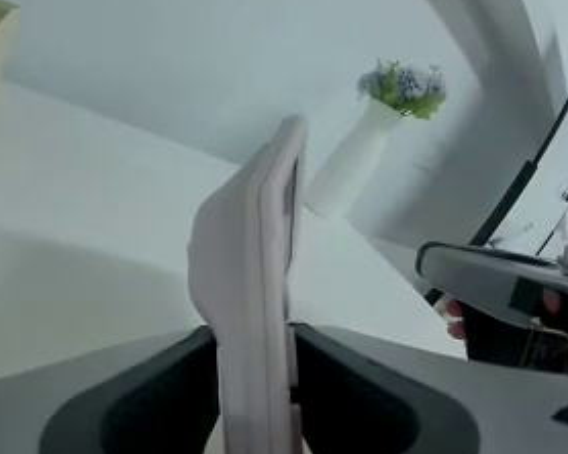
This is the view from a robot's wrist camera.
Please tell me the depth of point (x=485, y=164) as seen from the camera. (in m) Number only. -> 1.274
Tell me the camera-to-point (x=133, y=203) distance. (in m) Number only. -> 0.280
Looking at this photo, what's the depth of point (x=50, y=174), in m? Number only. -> 0.229
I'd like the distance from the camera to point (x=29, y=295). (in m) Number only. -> 0.146
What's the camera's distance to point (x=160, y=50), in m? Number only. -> 0.452
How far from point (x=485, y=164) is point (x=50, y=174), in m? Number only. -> 1.554
